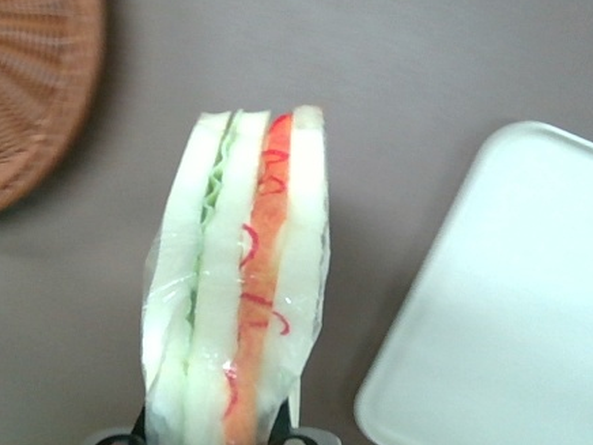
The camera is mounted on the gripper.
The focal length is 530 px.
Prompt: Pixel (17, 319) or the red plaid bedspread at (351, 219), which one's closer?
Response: Red plaid bedspread not found.

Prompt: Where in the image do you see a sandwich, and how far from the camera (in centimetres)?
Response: (238, 324), 14.1 cm

